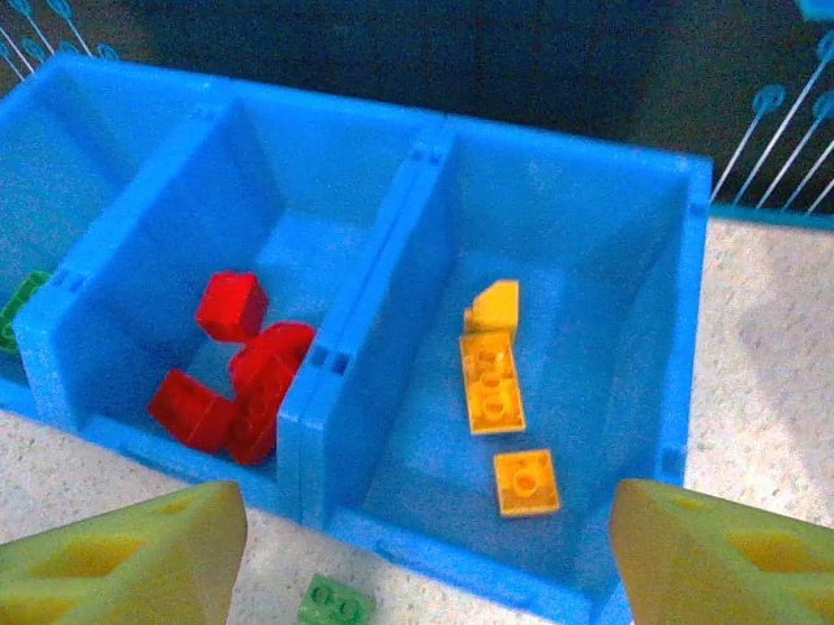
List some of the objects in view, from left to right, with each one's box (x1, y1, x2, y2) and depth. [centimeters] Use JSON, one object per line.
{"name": "blue plastic bin", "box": [0, 59, 710, 625], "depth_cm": 26.9}
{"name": "green toy brick", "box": [0, 271, 51, 355], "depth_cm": 37.7}
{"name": "blue plastic bin", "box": [0, 64, 206, 414], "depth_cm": 39.2}
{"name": "red toy brick", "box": [147, 368, 238, 453], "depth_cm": 28.9}
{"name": "red toy brick", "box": [195, 271, 268, 342], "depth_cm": 34.1}
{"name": "red toy brick", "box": [225, 355, 293, 465], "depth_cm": 30.0}
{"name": "red toy brick", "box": [228, 322, 315, 395], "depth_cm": 32.4}
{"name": "orange toy brick", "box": [460, 332, 526, 435], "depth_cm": 30.6}
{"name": "orange toy brick", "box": [464, 280, 519, 339], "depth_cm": 32.6}
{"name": "orange toy brick", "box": [494, 449, 560, 517], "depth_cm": 28.4}

